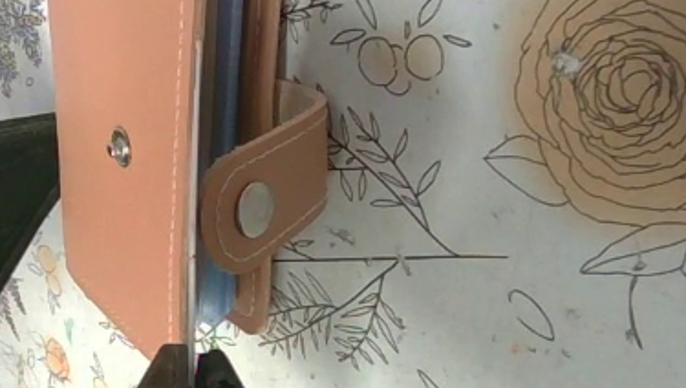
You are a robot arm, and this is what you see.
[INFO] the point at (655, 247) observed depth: 13 centimetres.
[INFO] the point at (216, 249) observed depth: 15 centimetres.
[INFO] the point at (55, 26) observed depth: 19 centimetres.
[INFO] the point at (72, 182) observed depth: 20 centimetres.
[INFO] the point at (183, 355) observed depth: 13 centimetres.
